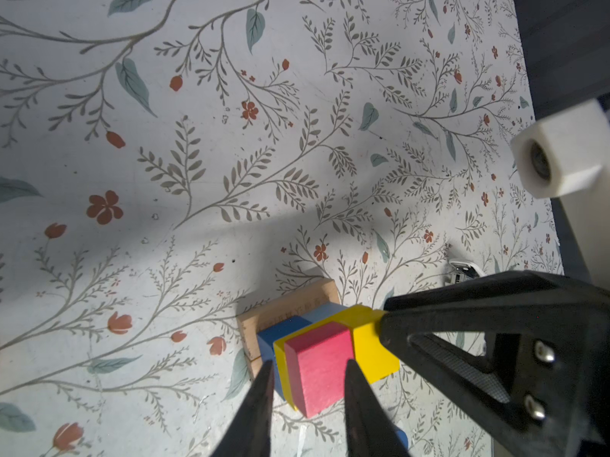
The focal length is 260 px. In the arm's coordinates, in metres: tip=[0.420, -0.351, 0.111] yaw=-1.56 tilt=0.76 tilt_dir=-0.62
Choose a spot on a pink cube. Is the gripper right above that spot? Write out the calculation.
Pink cube: pixel (319, 364)
Going straight down, the gripper lands at: (245, 329)
Gap right in the image ~ 0.017 m
Gap up in the image ~ -0.004 m
Image right, in the arm's axes = (cos(yaw), sin(yaw)) = (cos(-1.56), sin(-1.56)) = (0.011, -1.000)
Image up, in the arm's axes = (-sin(yaw), cos(yaw)) = (1.000, 0.011)
Move = gap right * image right + gap up * image up = 0.017 * (0.011, -1.000) + (-0.004) * (1.000, 0.011) = (-0.004, -0.017) m
Goal = tip + move = (0.420, -0.351) + (-0.004, -0.017) = (0.416, -0.368) m
Length of the move = sqrt((-0.004)**2 + (-0.017)**2) = 0.017 m
Lined up (within 0.02 m)? 0.017 < 0.02, so yes
